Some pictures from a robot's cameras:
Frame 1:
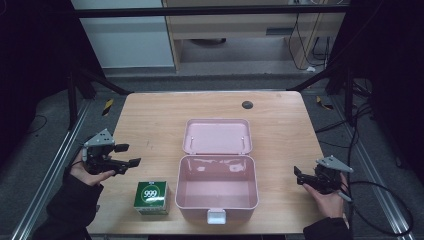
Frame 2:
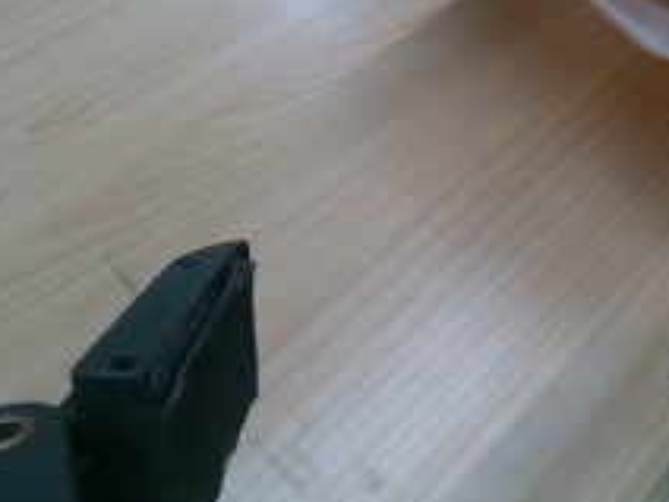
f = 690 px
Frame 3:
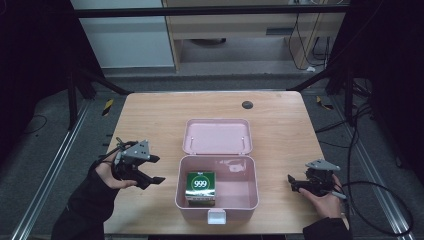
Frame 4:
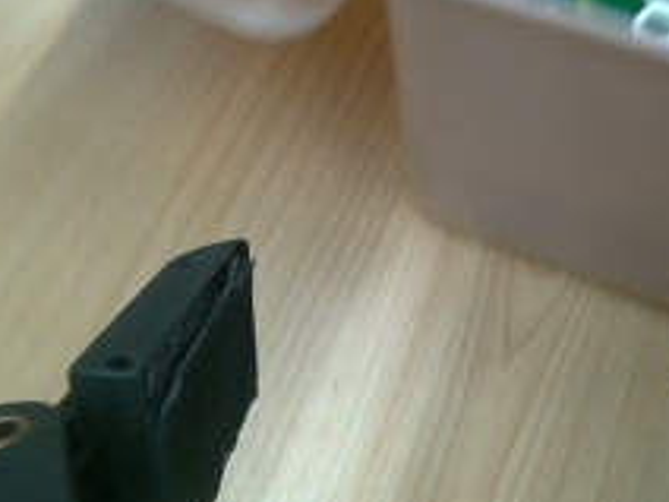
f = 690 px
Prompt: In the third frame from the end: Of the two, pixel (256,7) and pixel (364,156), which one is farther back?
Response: pixel (256,7)

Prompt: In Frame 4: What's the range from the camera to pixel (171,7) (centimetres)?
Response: 29.2

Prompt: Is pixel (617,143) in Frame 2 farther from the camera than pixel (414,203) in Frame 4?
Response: yes

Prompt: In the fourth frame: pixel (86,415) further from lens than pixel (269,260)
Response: no

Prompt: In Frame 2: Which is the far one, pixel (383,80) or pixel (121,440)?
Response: pixel (383,80)

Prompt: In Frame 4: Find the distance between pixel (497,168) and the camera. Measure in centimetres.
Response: 18.7

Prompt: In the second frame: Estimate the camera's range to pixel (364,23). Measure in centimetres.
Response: 35.0

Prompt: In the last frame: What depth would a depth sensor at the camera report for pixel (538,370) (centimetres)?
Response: 22.2

